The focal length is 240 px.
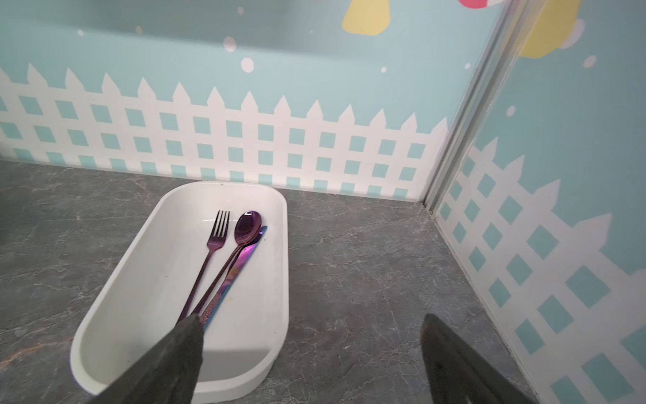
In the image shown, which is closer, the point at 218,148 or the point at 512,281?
the point at 512,281

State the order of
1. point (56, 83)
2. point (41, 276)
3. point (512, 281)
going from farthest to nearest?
1. point (56, 83)
2. point (512, 281)
3. point (41, 276)

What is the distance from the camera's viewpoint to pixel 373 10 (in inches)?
14.21

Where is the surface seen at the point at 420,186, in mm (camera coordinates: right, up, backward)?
(212, 32, -538)

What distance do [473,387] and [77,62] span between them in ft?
1.981

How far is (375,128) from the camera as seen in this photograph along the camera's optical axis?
0.461 meters

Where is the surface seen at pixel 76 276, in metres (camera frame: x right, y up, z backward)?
(-0.296, -0.084, -0.275)

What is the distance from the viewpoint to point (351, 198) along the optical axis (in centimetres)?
48.7

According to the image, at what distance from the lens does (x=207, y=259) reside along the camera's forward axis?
0.316 meters

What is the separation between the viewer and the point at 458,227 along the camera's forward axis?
0.476m

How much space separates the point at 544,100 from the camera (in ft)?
1.073

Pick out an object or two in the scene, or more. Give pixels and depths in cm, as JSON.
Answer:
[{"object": "white tray", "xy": [234, 390], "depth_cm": 18.8}]

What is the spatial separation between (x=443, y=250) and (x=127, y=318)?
43.0 centimetres

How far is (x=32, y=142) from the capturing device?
437mm

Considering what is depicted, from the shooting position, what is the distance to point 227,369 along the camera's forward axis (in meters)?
0.230

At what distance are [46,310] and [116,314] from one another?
0.113 m

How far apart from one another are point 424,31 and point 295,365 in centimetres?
46.4

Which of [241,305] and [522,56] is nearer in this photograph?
[241,305]
